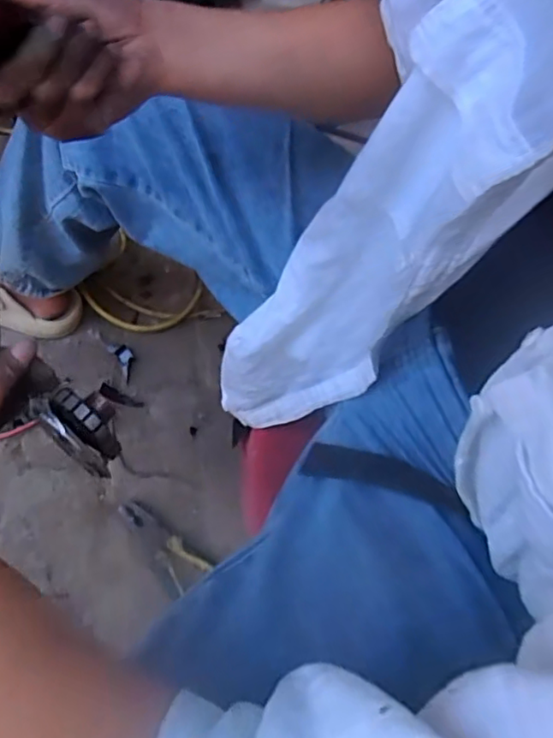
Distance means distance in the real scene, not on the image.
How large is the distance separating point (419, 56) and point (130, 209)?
11.49 inches

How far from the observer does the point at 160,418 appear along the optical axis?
78.9 centimetres

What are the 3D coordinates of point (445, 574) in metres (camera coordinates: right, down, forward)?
(0.091, 0.106, 0.388)

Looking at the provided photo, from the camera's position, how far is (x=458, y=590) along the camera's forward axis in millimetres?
381

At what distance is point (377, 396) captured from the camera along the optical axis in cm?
46.2

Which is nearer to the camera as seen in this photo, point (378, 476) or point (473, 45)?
point (473, 45)

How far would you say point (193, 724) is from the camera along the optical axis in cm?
23.6

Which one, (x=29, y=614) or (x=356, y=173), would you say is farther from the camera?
(x=356, y=173)

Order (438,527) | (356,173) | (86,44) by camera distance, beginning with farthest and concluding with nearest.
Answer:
(438,527)
(356,173)
(86,44)

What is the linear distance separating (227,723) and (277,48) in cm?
33.0

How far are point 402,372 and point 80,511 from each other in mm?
465

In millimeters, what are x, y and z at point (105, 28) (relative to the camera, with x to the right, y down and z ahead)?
(-86, -174, 246)

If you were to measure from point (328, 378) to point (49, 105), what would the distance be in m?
0.331

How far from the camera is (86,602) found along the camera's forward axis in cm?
69.9

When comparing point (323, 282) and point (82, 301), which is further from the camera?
point (82, 301)

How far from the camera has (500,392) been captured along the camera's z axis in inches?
9.68

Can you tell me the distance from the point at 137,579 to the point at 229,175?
0.481 m

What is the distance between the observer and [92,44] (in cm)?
23.5

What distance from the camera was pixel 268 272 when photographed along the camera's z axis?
0.497 metres

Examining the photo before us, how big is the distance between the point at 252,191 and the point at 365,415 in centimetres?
19.8

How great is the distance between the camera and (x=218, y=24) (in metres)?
0.299

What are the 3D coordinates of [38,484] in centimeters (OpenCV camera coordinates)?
(-30.2, 13.2, 72.4)

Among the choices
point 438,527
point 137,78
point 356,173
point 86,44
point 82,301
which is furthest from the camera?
point 82,301
